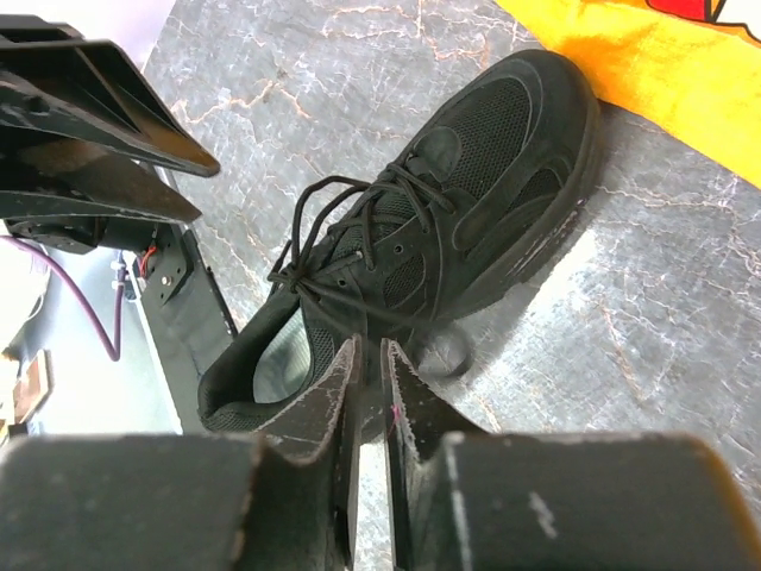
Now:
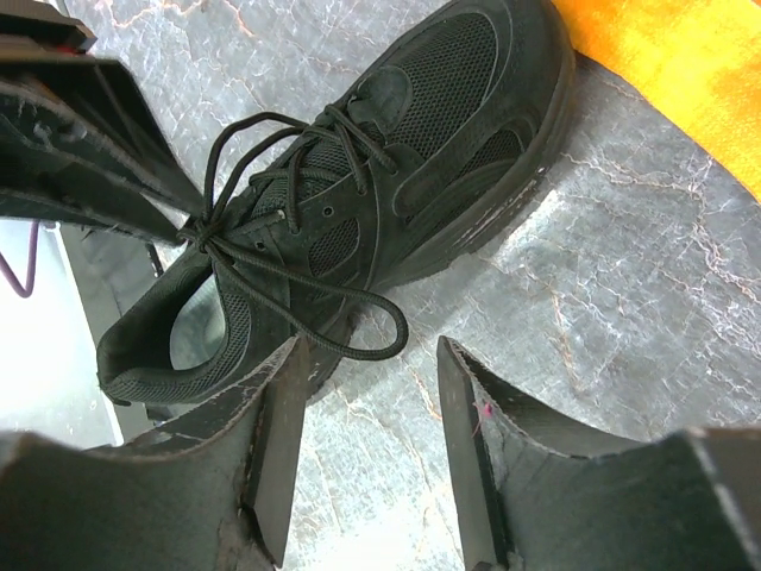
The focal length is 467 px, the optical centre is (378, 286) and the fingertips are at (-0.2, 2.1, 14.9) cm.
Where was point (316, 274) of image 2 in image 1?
[390, 305]
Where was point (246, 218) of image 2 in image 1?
[328, 261]
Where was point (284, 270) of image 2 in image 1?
[362, 304]
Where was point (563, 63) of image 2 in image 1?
[588, 110]
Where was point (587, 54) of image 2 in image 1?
[609, 100]
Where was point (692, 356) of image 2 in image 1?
[748, 356]
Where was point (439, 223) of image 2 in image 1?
[493, 254]
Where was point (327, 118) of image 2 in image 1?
[389, 174]
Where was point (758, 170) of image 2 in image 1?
out of view
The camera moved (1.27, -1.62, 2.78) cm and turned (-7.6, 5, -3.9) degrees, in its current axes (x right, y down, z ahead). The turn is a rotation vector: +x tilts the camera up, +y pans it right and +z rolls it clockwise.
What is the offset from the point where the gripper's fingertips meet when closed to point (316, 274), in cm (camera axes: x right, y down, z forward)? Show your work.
Match in image 1: (390, 305)
Lens distortion: small
With the camera's turn undone = (390, 305) rotated by (7.6, -5, 3.9) degrees = (350, 242)
Shift in x = 350 - 316 = 34 px
Pixels from centre = 350 - 378 = -28 px
Depth = (focal length × move right - pixels from centre × move ahead) / shift = (467 × 1.27 - (-28) × 2.78) / 34 = (593.09 - (-77.84)) / 34 = 670.93 / 34 = 19.7 cm
Right of the camera = (x - centre x) × depth / focal length = (316 - 378) × 19.7 / 467 = -2.6 cm
Down from the camera = (y - centre y) × depth / focal length = (274 - 286) × 19.7 / 467 = -0.5 cm
From the fingertips = (right, down, depth) - fingertips = (-2.6, -0.5, 19.7) - (-0.2, 2.1, 14.9) = (-2.4, -2.6, 4.8) cm
Between the fingers? no
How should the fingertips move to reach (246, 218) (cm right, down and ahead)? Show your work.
Match in image 1: (328, 261)
Lens distortion: small
With the camera's turn undone = (328, 261) rotated by (7.6, -5, 3.9) degrees = (289, 192)
Shift in x = 289 - 246 = 43 px
Pixels from centre = 289 - 378 = -89 px
Depth = (focal length × move right - pixels from centre × move ahead) / shift = (467 × 1.27 - (-89) × 2.78) / 43 = (593.09 - (-247.42)) / 43 = 840.51 / 43 = 19.5 cm
Right of the camera = (x - centre x) × depth / focal length = (246 - 378) × 19.5 / 467 = -5.5 cm
Down from the camera = (y - centre y) × depth / focal length = (218 - 286) × 19.5 / 467 = -2.8 cm
From the fingertips = (right, down, depth) - fingertips = (-5.5, -2.8, 19.5) - (-0.2, 2.1, 14.9) = (-5.3, -4.9, 4.6) cm
Between the fingers? no
